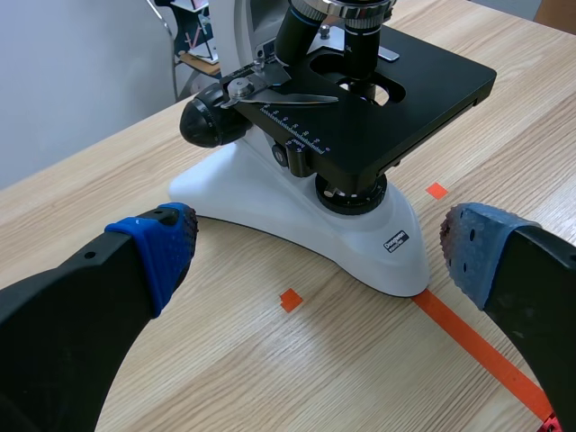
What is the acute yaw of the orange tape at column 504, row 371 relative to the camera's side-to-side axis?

53°

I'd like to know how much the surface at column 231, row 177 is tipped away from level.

21°

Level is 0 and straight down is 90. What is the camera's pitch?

52°

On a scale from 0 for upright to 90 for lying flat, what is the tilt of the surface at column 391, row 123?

88°

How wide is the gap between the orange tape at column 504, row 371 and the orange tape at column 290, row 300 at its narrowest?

10.7cm

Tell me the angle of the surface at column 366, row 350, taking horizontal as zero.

0°

